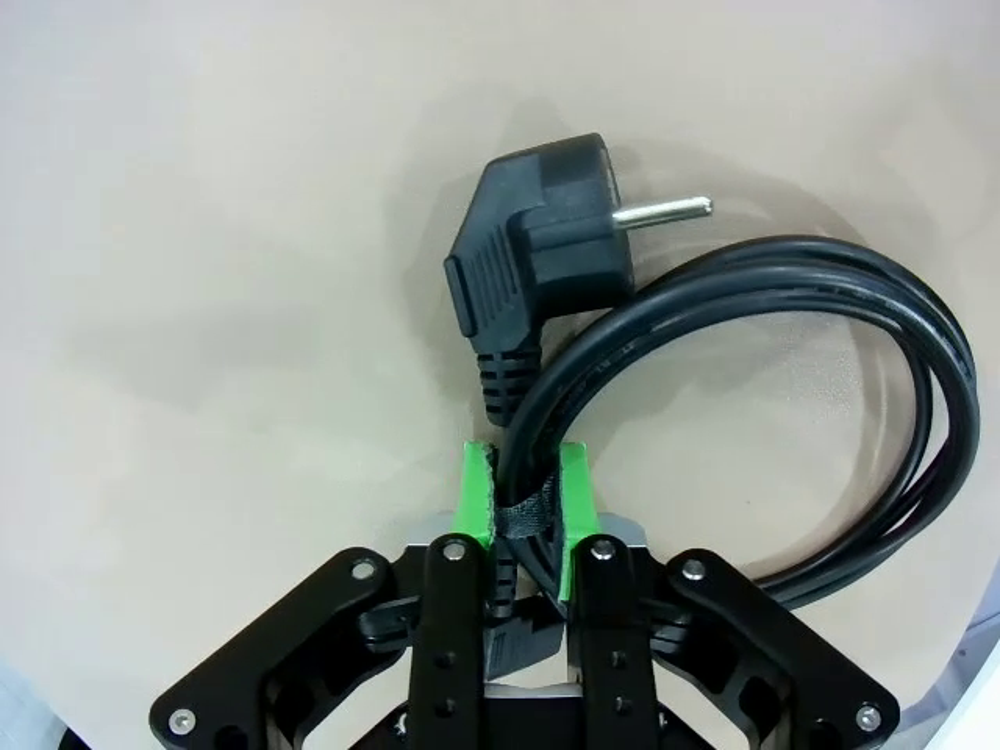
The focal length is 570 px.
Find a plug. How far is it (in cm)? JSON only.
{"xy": [539, 253], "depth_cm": 11.5}
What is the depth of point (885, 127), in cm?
11.3
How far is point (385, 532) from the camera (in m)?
0.170
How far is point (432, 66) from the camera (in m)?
0.113
